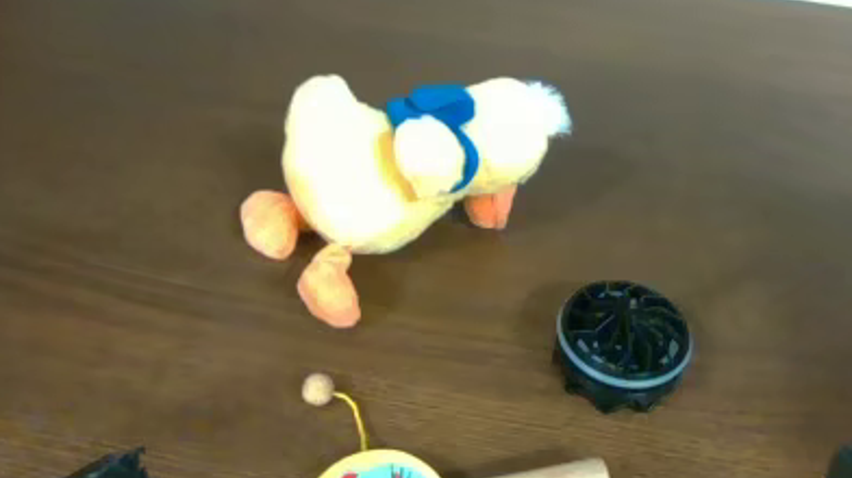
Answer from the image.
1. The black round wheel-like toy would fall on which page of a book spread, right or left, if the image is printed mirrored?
Left.
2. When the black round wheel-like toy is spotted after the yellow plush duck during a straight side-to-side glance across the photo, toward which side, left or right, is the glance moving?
Right.
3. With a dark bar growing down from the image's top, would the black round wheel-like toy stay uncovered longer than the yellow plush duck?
Yes.
